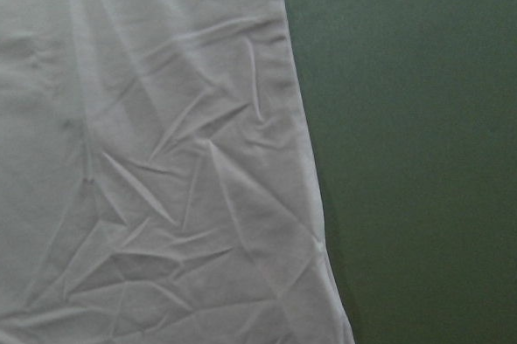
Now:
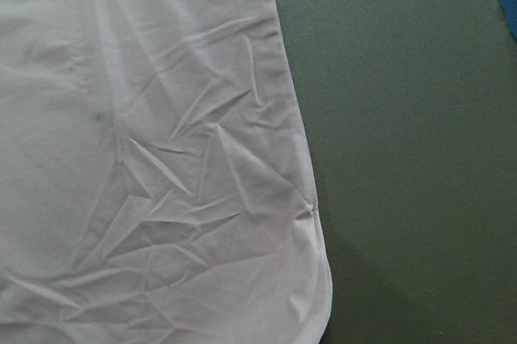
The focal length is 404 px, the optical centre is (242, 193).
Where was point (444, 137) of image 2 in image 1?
[476, 171]
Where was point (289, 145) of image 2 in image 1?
[295, 170]
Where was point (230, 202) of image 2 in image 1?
[221, 235]
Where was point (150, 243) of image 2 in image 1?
[122, 279]
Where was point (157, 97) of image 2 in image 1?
[139, 104]
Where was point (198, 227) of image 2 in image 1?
[181, 263]
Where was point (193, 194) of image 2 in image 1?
[177, 223]
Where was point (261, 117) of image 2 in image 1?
[262, 135]
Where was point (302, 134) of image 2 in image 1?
[310, 158]
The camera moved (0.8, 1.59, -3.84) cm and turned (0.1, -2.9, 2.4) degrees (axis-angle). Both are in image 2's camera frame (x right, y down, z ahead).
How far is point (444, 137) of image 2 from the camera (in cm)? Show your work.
Same point in image 1: (476, 171)
Lens distortion: small
Without the rotation = (476, 171) rotated by (-0.1, 2.9, -2.4) degrees = (503, 161)
Disparity in x = 503 − 444 = 59 px
Pixels from centre = 503 − 242 = 261 px
Depth = (focal length × move right − pixels from centre × move ahead) / disparity = (404 × 0.8 − 261 × (-3.84)) / 59 = (323.2 − (-1002.24)) / 59 = 1325.44 / 59 = 22.5 cm
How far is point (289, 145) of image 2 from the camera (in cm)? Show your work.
Same point in image 1: (295, 170)
Lens distortion: small
Without the rotation = (295, 170) rotated by (-0.1, 2.9, -2.4) degrees = (315, 168)
Disparity in x = 315 − 289 = 26 px
Pixels from centre = 315 − 242 = 73 px
Depth = (focal length × move right − pixels from centre × move ahead) / disparity = (404 × 0.8 − 73 × (-3.84)) / 26 = (323.2 − (-280.32)) / 26 = 603.52 / 26 = 23.2 cm
